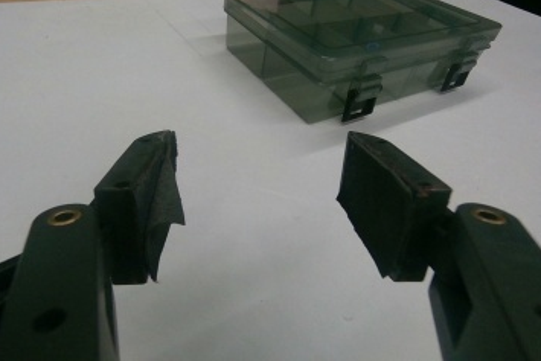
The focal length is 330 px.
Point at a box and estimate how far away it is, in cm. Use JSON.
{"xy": [343, 52], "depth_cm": 20.8}
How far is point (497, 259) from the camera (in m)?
0.060
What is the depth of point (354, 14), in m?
0.298
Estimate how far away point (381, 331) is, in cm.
13.9
